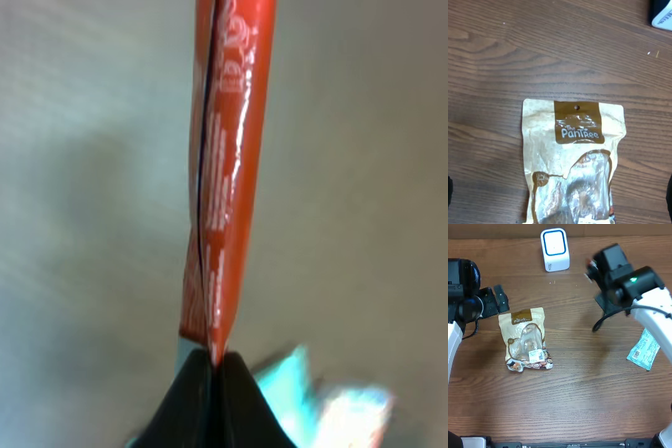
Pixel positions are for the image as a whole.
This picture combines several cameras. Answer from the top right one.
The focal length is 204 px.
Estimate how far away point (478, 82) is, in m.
0.275
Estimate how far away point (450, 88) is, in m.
0.266
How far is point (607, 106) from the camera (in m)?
0.315
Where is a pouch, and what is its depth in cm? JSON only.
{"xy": [571, 154], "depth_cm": 27.2}
